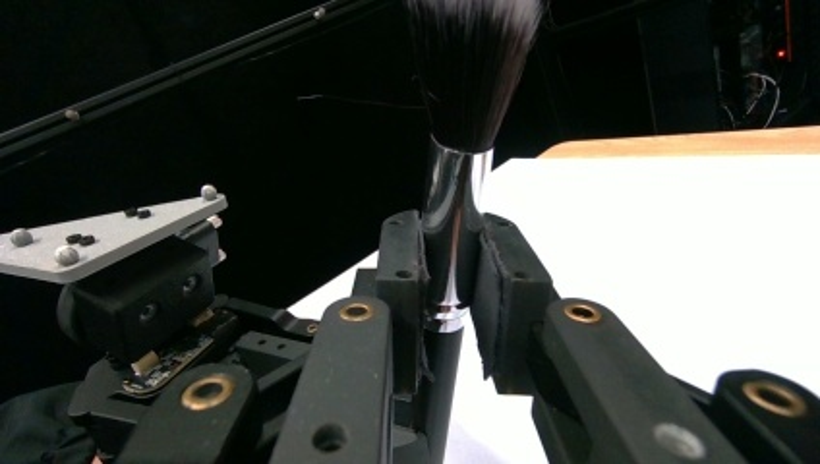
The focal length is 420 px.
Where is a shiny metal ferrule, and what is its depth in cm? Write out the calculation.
Position in the image: (459, 169)
Endpoints: (425, 233), (478, 241)
Span in the image = √((478 − 425)² + (241 − 233)²) = 54 px
True span ≈ 1.2 cm
Depth = focal length × true span / span in the image = 420 × 1.2 / 54 = 9.3 cm
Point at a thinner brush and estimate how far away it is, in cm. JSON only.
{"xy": [470, 33], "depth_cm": 6.8}
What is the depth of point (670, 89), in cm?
131.4
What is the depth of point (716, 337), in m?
0.226
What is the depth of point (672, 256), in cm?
29.7
